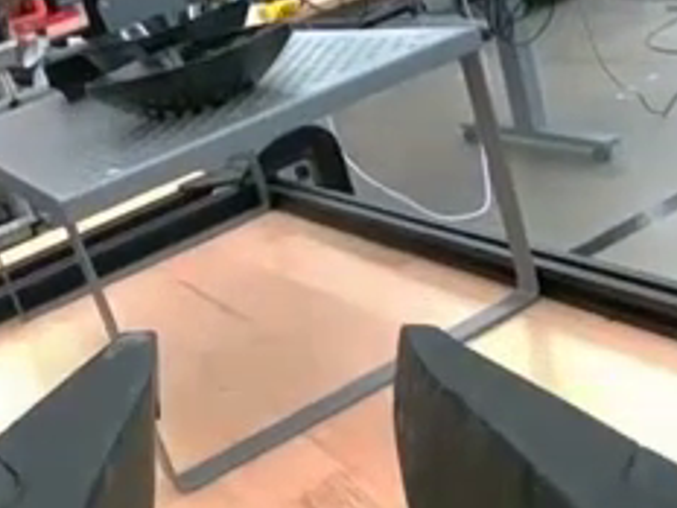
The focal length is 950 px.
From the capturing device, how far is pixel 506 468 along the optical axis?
0.080 metres

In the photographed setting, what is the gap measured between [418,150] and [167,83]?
3.050 m

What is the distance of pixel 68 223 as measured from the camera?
401mm

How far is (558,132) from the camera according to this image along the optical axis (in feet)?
10.748

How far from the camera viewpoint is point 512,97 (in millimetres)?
3355

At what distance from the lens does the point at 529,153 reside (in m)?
3.330

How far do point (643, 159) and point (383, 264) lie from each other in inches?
100.79

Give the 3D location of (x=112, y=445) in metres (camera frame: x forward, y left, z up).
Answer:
(0.073, 0.018, -0.015)

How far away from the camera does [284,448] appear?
1.527 ft

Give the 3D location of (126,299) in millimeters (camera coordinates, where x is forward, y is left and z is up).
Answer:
(693, 160, -34)

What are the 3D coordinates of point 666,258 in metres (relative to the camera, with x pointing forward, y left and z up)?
(2.436, -0.769, -0.006)

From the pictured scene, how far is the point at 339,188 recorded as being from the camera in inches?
31.97

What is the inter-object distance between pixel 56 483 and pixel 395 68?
419 mm

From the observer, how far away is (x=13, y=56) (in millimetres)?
2177

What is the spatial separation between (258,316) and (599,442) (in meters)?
0.536

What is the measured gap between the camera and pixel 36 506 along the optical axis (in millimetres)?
63

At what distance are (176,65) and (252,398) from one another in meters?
0.183
